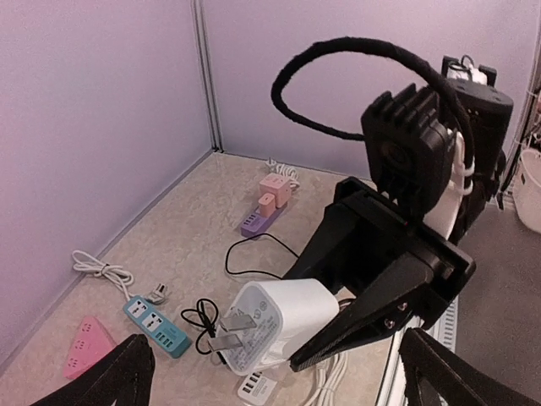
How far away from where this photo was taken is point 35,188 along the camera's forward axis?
50.6 cm

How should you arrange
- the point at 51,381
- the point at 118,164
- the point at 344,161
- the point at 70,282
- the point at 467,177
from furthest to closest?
the point at 344,161 > the point at 118,164 > the point at 70,282 > the point at 51,381 > the point at 467,177

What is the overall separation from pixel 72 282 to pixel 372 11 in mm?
1046

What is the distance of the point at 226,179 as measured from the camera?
930 millimetres

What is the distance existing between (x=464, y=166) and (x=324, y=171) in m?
0.834

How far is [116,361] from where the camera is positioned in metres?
0.072

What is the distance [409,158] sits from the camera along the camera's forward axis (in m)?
0.105

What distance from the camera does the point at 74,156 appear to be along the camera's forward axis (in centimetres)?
59.1

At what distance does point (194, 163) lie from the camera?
1033 mm

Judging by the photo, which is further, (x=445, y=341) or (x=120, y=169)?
(x=120, y=169)

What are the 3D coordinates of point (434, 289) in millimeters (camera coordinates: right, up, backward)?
(89, -47, -142)

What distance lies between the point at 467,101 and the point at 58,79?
713mm

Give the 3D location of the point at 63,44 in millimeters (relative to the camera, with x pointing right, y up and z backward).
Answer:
(-456, 350, -479)

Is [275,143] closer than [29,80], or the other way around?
[29,80]

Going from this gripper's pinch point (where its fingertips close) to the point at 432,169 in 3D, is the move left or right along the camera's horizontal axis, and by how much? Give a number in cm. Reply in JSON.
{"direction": "right", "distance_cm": 6.0}

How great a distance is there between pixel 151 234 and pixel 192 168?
1.087 feet

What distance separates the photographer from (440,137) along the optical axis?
9.6 centimetres

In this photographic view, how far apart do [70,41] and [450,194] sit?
2.424ft

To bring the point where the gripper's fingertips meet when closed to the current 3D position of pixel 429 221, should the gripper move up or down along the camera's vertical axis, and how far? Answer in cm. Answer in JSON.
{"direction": "up", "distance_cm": 4.1}

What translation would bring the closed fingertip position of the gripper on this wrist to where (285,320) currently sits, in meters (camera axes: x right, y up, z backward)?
(0.004, 0.006, -0.014)

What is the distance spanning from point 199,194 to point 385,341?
0.641 m

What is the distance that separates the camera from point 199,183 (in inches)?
36.11

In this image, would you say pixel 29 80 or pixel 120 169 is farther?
pixel 120 169

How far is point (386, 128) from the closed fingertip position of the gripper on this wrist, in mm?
88

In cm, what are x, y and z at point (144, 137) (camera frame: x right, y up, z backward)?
(-36.3, 19.0, -79.2)

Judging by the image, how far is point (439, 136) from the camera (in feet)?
0.315

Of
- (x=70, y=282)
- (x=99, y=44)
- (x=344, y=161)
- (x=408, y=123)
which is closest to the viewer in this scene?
(x=408, y=123)
